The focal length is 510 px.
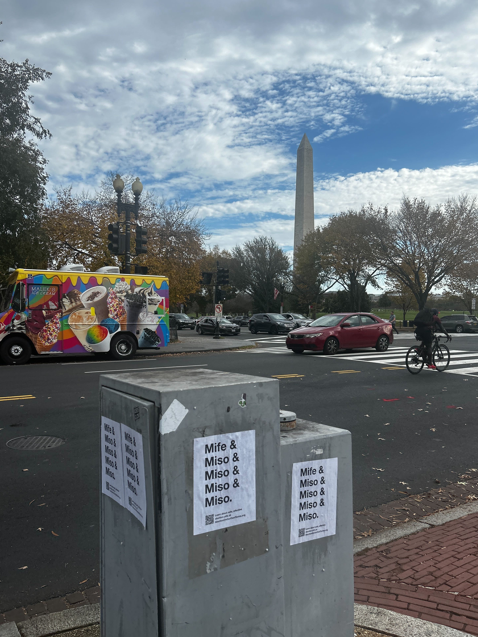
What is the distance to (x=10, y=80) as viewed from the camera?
22.9 metres

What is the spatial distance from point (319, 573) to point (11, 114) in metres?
25.9

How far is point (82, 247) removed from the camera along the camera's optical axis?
26809mm

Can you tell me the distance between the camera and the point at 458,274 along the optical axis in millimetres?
40595

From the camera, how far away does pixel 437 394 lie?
10164 millimetres

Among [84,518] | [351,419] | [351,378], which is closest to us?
[84,518]

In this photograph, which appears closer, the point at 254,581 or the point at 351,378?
the point at 254,581

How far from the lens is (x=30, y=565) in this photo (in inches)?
139

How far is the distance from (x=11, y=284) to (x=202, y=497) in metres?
15.7

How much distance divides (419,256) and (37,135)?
29598 mm

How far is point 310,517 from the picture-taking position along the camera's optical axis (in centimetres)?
204

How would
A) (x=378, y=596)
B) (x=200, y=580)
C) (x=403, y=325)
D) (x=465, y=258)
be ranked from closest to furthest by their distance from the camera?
(x=200, y=580) → (x=378, y=596) → (x=465, y=258) → (x=403, y=325)

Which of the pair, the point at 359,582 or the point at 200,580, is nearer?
the point at 200,580

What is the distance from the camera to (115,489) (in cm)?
191

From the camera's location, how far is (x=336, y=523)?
6.99 ft

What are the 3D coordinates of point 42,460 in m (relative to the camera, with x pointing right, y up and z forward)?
(-2.18, -1.57, 5.64)

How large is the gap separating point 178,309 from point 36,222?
49767 mm

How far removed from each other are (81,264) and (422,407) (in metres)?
17.1

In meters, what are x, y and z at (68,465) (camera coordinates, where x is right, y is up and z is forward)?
(-1.83, -1.58, 5.48)

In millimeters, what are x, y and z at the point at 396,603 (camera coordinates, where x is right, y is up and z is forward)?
(914, -1655, 2967)

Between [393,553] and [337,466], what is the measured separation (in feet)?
6.49

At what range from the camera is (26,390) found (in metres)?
9.92

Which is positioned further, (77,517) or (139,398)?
(77,517)
